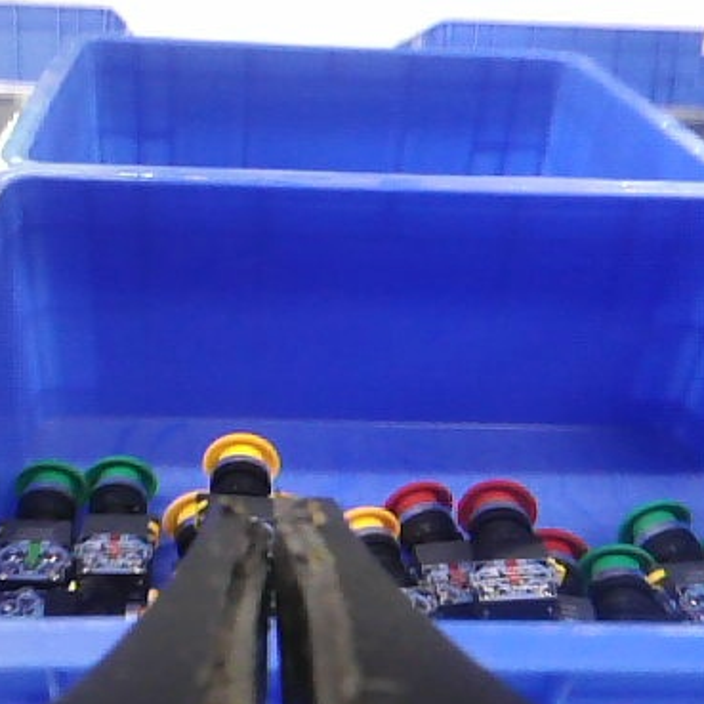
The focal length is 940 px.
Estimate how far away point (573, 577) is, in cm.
45.3
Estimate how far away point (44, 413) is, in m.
0.557
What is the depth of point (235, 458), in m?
0.456
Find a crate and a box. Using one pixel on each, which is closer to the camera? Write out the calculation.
Crate: pixel (117, 100), depth ≈ 77.2 cm
Box: pixel (617, 352), depth ≈ 56.3 cm
Comparison: 56.3 < 77.2
Answer: box
